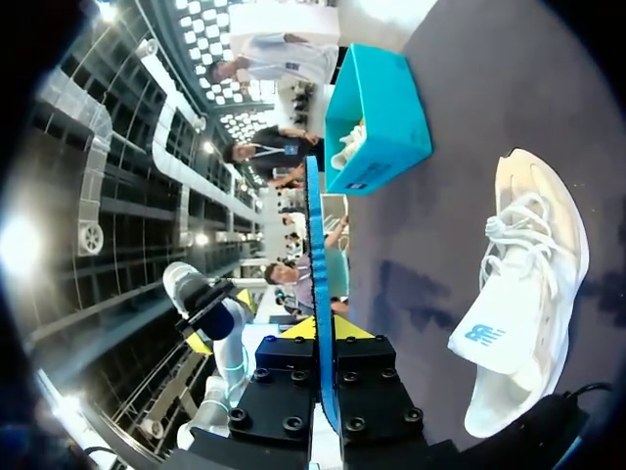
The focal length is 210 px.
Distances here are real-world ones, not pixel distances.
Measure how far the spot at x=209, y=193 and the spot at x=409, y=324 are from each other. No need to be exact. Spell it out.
seven thousand ninety-five millimetres

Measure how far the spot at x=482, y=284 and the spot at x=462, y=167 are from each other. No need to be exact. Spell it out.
two hundred eight millimetres

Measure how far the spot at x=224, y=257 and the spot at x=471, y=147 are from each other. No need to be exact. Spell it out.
seven thousand nine hundred twenty-six millimetres

